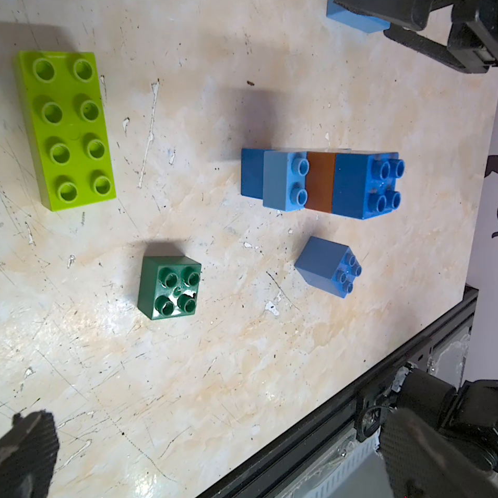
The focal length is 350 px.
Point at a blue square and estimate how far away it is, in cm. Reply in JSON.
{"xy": [366, 196], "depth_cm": 18.0}
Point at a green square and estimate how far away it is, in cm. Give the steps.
Location: (56, 76)
Endpoints: (28, 133), (104, 120)
Size in pixels = √((104 − 28)² + (133 − 120)²) = 77 px
Actual size ≈ 3.3 cm
Distance from the camera = focal length × actual size ÷ size in pixels = 350 × 3.3 ÷ 77 = 15.0 cm
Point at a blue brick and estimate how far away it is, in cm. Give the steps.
Location: (286, 165)
Endpoints: (263, 180), (305, 181)
Size in pixels = √((305 − 263)² + (181 − 180)²) = 42 px
Actual size ≈ 2.4 cm
Distance from the camera = focal length × actual size ÷ size in pixels = 350 × 2.4 ÷ 42 = 20.0 cm
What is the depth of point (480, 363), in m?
0.702
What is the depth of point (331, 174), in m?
0.192
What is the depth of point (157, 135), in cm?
20.6
